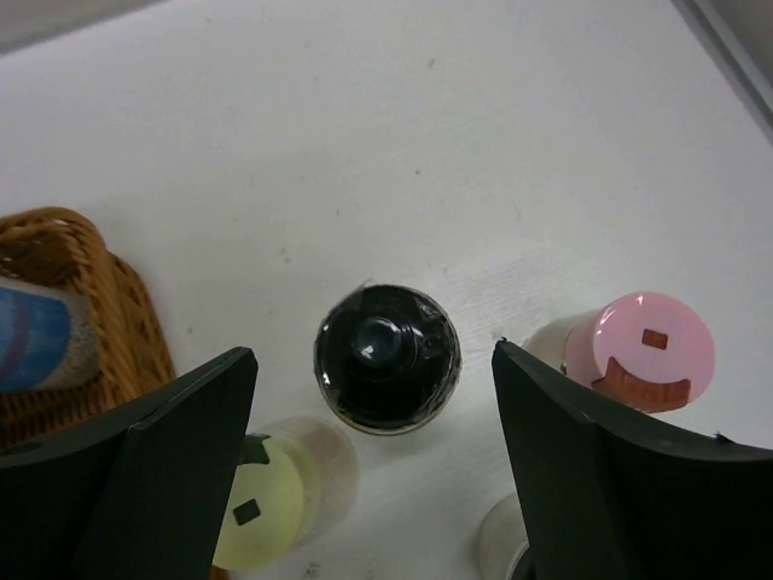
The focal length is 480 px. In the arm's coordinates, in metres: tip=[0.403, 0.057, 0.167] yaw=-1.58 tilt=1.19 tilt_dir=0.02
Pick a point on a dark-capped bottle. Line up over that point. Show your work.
Dark-capped bottle: pixel (387, 357)
Where the gripper would land: (378, 365)
Offset right in the image ≈ 0.003 m
Offset up in the image ≈ 0.003 m
Image right, in the arm's axes = (cos(yaw), sin(yaw)) = (cos(-1.58), sin(-1.58)) = (-0.009, -1.000)
Image up, in the arm's axes = (-sin(yaw), cos(yaw)) = (1.000, -0.009)
Move = offset right * image right + offset up * image up = 0.003 * (-0.009, -1.000) + 0.003 * (1.000, -0.009) = (0.003, -0.003) m
New position = tip + move = (0.403, 0.057) + (0.003, -0.003) = (0.406, 0.054) m
Distance to move = sqrt(0.003^2 + (-0.003)^2) = 0.004 m
Lined up to begin with (within 0.02 m)? 0.004 < 0.02, so yes
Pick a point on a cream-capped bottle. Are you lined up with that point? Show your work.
Cream-capped bottle: pixel (260, 508)
Where the gripper would land: (378, 365)
Offset right in the image ≈ -0.045 m
Offset up in the image ≈ -0.048 m
Image right, in the arm's axes = (cos(yaw), sin(yaw)) = (cos(-1.58), sin(-1.58)) = (-0.009, -1.000)
Image up, in the arm's axes = (-sin(yaw), cos(yaw)) = (1.000, -0.009)
Move = offset right * image right + offset up * image up = -0.045 * (-0.009, -1.000) + (-0.048) * (1.000, -0.009) = (-0.048, 0.045) m
New position = tip + move = (0.403, 0.057) + (-0.048, 0.045) = (0.355, 0.102) m
Distance to move = sqrt((-0.048)^2 + 0.045^2) = 0.066 m
Lined up (within 0.02 m)? 0.066 >= 0.02, so no
